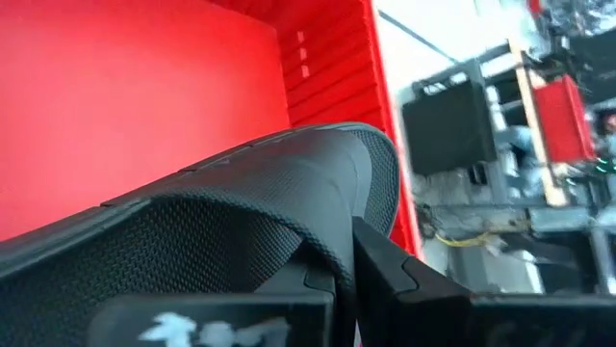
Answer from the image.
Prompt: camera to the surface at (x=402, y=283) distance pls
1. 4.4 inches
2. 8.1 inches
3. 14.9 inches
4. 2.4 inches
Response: 4. 2.4 inches

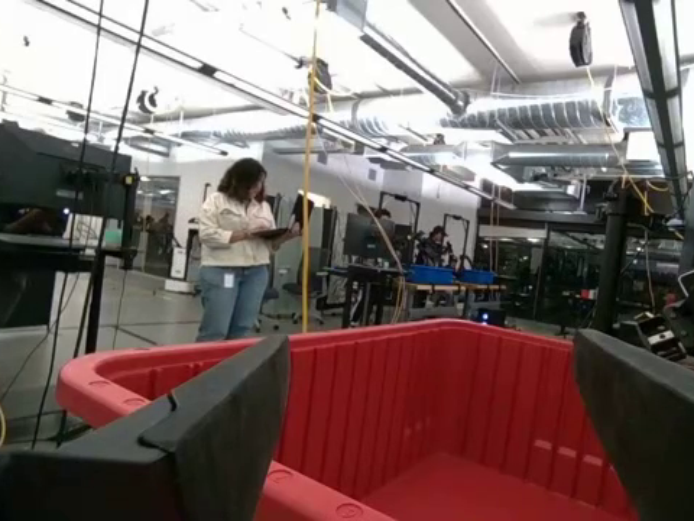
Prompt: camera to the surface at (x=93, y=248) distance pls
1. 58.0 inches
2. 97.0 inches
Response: 2. 97.0 inches

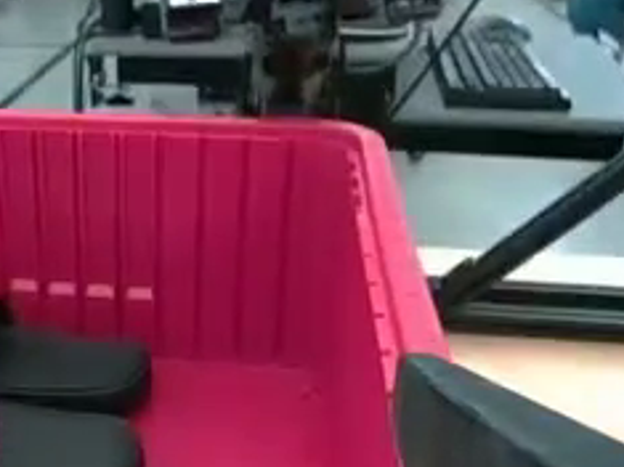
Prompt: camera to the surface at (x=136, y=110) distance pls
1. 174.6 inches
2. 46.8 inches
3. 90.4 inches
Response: 2. 46.8 inches

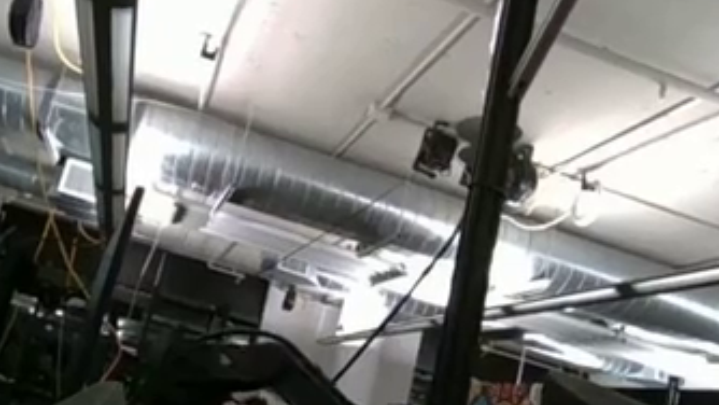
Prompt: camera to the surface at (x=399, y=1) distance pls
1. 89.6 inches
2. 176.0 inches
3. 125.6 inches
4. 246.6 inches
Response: 3. 125.6 inches

